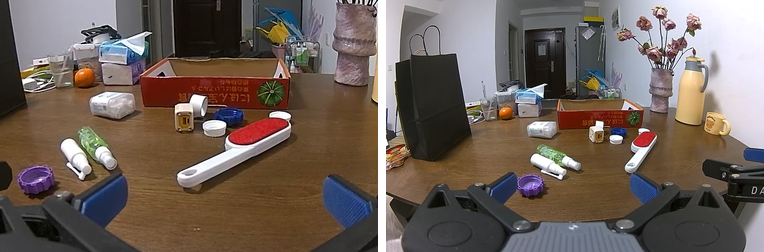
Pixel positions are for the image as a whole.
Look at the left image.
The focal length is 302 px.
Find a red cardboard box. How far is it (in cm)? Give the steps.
Pixel: (215, 89)
Opposite edges: (140, 82), (290, 84)
Size in the image = √((290 − 140)² + (84 − 82)²) = 150 px
Actual size ≈ 32.7 cm
Distance from the camera = focal length × actual size ÷ size in the image = 302 × 32.7 ÷ 150 = 65.8 cm
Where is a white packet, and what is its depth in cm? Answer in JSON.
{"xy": [113, 104], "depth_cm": 58.3}
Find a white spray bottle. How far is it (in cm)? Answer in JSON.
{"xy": [75, 157], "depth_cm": 39.7}
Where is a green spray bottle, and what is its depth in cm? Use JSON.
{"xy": [95, 145], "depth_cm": 42.7}
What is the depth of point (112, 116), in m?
0.59
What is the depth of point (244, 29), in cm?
497.2
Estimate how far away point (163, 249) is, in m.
0.27
